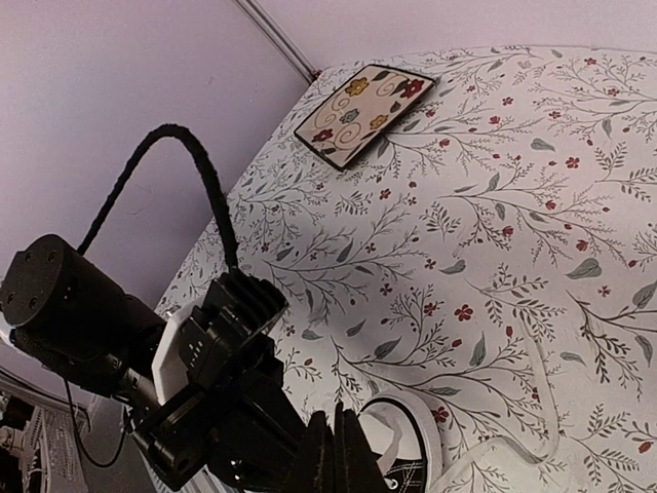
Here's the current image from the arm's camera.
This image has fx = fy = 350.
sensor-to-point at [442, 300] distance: 12.8 inches
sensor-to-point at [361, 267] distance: 16.0 inches
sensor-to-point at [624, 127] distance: 10.9 inches
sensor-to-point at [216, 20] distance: 25.4 inches
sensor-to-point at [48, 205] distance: 21.1 inches
